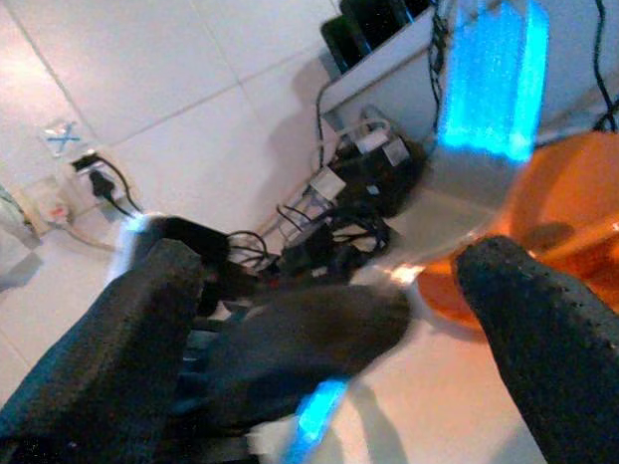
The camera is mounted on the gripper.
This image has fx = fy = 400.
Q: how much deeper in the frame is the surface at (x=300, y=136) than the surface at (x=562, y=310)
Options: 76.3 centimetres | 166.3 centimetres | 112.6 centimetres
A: 76.3 centimetres
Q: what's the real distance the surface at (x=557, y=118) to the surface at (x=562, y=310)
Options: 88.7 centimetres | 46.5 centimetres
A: 46.5 centimetres
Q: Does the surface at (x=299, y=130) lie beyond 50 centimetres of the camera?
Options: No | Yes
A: Yes
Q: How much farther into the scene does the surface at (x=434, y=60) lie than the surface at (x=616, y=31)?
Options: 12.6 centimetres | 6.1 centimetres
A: 12.6 centimetres
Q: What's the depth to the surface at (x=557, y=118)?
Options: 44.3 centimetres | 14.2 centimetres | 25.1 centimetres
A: 44.3 centimetres
